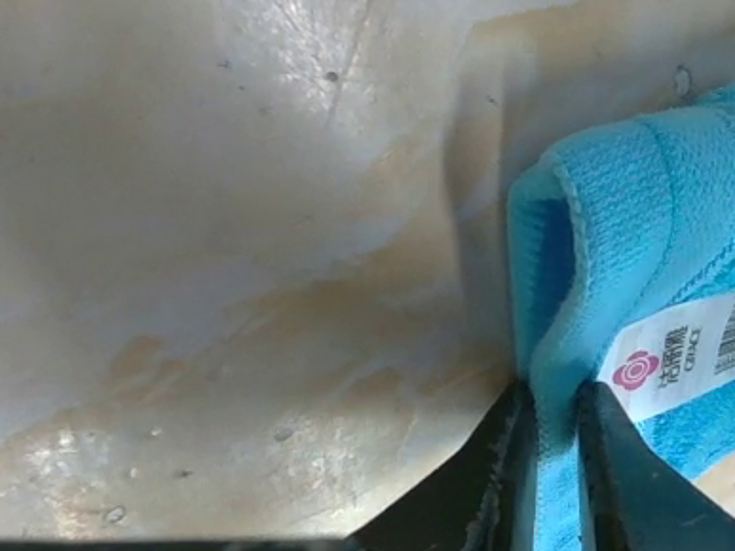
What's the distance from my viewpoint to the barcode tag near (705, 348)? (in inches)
The barcode tag near (705, 348) sits 5.5 inches from the camera.
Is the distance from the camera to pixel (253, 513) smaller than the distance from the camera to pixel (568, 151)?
No.
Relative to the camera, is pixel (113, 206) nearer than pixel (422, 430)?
Yes.
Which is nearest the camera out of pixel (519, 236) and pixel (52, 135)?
Between pixel (519, 236) and pixel (52, 135), the one more in the foreground is pixel (52, 135).
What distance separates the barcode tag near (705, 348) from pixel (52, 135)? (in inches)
In the real scene, the barcode tag near (705, 348) and pixel (52, 135) are separated by 4.3 inches, point to point.
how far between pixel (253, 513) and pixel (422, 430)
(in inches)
The distance separating pixel (253, 513) and pixel (422, 430) is roughly 1.2 inches.
